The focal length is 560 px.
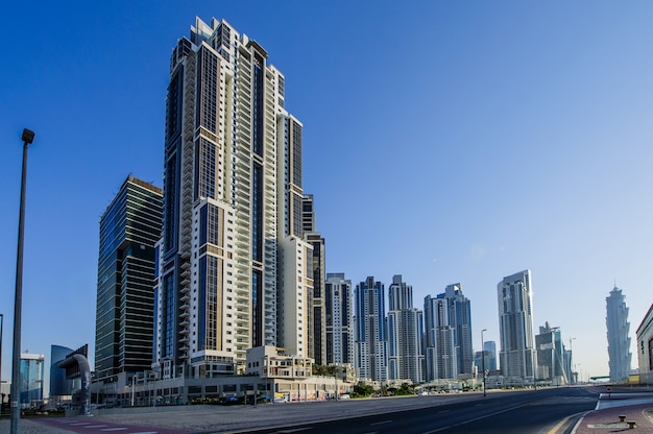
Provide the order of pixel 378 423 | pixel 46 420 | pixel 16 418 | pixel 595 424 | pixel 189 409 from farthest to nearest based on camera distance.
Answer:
pixel 189 409, pixel 46 420, pixel 378 423, pixel 595 424, pixel 16 418

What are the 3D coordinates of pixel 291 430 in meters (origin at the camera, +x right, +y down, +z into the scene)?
(-1.71, 10.46, 27.42)

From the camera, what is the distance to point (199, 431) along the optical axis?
1067 inches

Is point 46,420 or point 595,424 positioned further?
point 46,420

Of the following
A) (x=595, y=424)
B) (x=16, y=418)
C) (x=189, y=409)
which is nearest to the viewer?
(x=16, y=418)

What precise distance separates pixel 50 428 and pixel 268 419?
13.2 m

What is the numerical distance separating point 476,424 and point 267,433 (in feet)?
37.8

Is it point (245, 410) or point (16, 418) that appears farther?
point (245, 410)

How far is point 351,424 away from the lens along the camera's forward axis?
31297 millimetres

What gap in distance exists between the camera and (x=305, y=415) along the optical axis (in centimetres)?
3741

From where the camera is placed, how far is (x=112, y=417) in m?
46.2

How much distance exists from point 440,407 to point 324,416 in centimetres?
2000

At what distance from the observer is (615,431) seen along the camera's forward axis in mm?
21656

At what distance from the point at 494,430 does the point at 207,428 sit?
1416 centimetres

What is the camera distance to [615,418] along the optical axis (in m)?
29.0

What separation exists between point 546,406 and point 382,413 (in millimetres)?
15973

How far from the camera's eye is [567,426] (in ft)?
88.0

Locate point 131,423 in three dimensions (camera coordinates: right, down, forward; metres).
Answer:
(-12.81, 13.57, 36.81)

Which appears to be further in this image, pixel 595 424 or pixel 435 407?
pixel 435 407

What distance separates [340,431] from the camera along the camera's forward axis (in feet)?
86.1

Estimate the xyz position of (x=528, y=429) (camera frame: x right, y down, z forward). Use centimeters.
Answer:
(925, 973, 2562)

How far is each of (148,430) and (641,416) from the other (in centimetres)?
2579

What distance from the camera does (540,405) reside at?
166 feet
